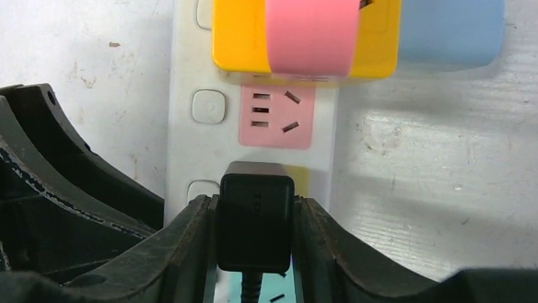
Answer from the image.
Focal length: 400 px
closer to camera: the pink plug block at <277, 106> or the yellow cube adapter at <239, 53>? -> the yellow cube adapter
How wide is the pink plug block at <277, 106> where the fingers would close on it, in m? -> approximately 0.032 m
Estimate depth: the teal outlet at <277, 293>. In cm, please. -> approximately 19.2 cm
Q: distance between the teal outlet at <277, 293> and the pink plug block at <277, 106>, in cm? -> approximately 8.9 cm
